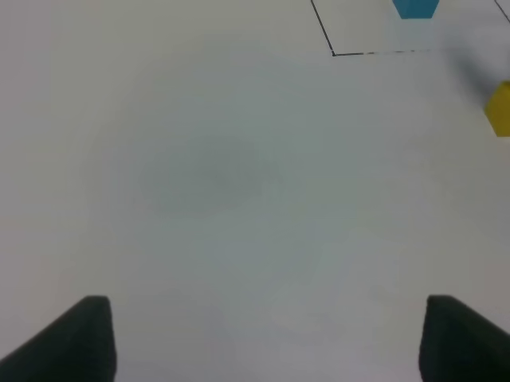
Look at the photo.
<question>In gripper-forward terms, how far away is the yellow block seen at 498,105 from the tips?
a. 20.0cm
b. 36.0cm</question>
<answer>b</answer>
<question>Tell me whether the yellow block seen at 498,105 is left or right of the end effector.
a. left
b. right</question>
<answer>b</answer>
